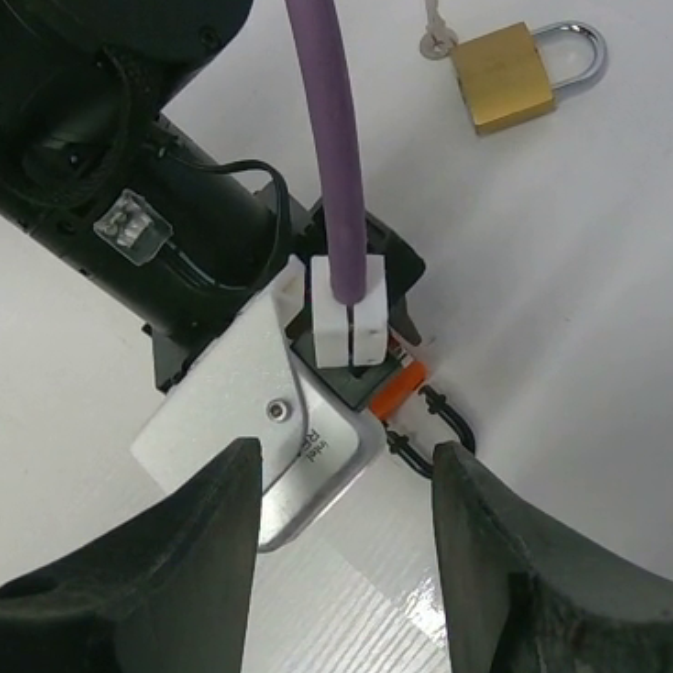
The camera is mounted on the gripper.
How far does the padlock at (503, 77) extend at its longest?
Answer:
around 7.6 cm
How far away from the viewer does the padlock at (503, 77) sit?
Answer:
around 34.5 cm
